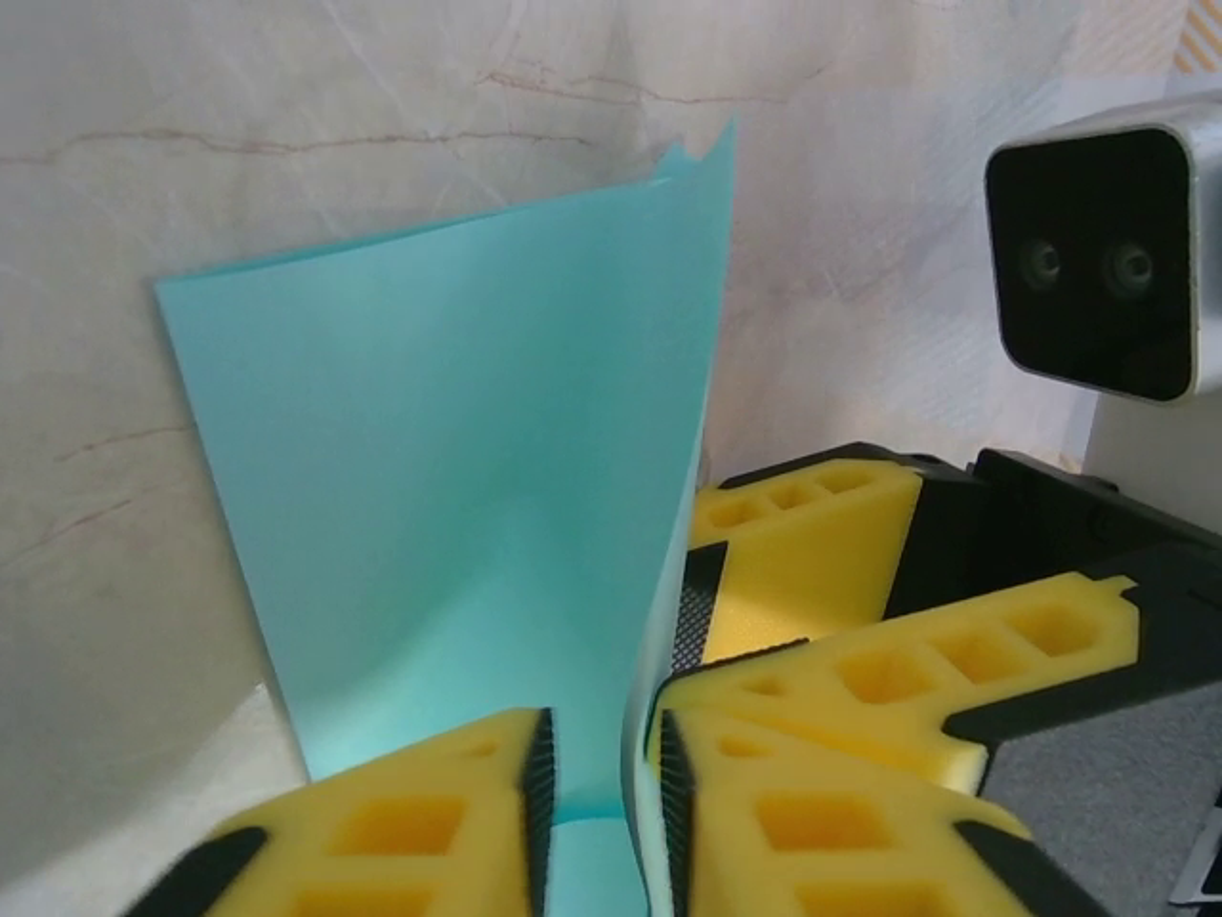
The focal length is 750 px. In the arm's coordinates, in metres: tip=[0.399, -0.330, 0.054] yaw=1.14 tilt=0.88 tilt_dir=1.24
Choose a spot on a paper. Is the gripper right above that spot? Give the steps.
Paper: at (457, 480)
Going straight down, the gripper lands at: (446, 651)
Offset right in the image: about 0.005 m
Offset up in the image: about 0.025 m
Image right, in the arm's axes = (cos(yaw), sin(yaw)) = (cos(1.14), sin(1.14)) = (0.418, 0.909)
Image up, in the arm's axes = (-sin(yaw), cos(yaw)) = (-0.909, 0.418)
Move = offset right * image right + offset up * image up = 0.005 * (0.418, 0.909) + 0.025 * (-0.909, 0.418) = (-0.021, 0.015) m
Goal = tip + move = (0.399, -0.330) + (-0.021, 0.015) = (0.378, -0.315) m
Distance to move = sqrt((-0.021)^2 + 0.015^2) = 0.026 m
Lined up (within 0.02 m)? 0.026 >= 0.02, so no
